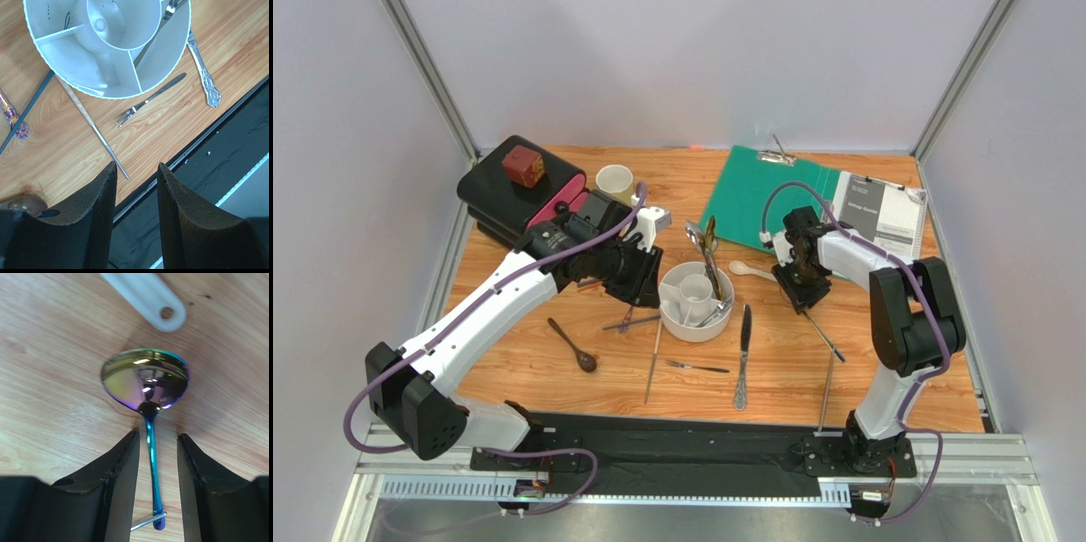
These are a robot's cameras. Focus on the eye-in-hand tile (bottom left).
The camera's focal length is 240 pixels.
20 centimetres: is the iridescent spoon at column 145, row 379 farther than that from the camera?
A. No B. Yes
A
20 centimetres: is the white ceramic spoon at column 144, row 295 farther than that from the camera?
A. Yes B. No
B
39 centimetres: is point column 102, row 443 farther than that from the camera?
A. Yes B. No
B
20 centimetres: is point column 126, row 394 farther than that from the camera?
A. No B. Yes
A
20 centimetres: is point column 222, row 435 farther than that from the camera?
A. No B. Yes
A
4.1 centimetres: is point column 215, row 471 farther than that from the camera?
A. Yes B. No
A
